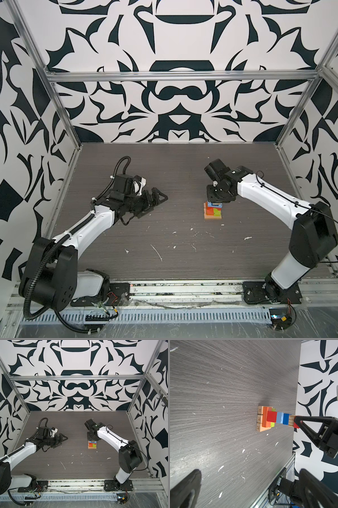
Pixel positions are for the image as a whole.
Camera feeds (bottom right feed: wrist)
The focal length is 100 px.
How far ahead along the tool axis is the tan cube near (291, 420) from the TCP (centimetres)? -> 17.5
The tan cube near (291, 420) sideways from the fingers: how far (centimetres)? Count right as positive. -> 11.8
